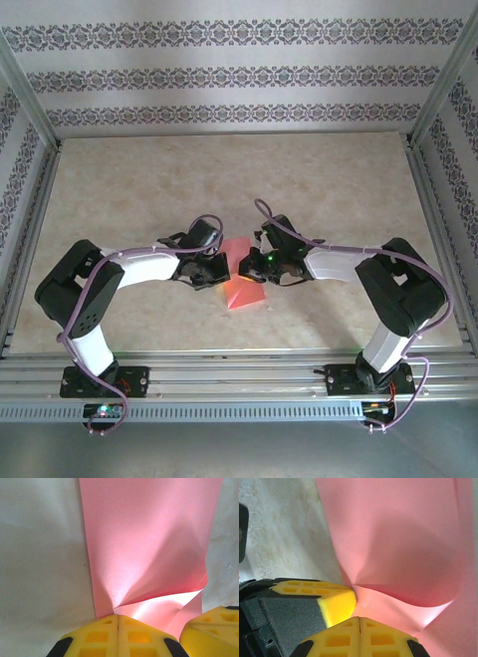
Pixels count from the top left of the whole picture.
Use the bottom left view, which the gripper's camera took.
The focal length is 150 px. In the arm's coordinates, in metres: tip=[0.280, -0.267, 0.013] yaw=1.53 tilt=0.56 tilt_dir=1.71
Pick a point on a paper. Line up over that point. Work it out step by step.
Paper: at (149, 534)
Spot straight below the gripper: (117, 621)
Offset right in the image ≈ 0.020 m
Offset up in the image ≈ 0.054 m
Image right, in the arm's axes = (cos(yaw), sin(yaw)) = (cos(1.53), sin(1.53)) = (0.041, 0.999)
Image up, in the arm's axes = (-sin(yaw), cos(yaw)) = (-0.999, 0.041)
Move = offset right × image right + offset up × image up = 0.020 × (0.041, 0.999) + 0.054 × (-0.999, 0.041) = (-0.053, 0.022) m
Goal = tip + move = (0.280, -0.267) + (-0.053, 0.022) = (0.227, -0.245) m
Length of the move = √((-0.053)² + 0.022²) = 0.057 m
Lined up before the move (within 0.02 m)? 0.057 ≥ 0.02, so no
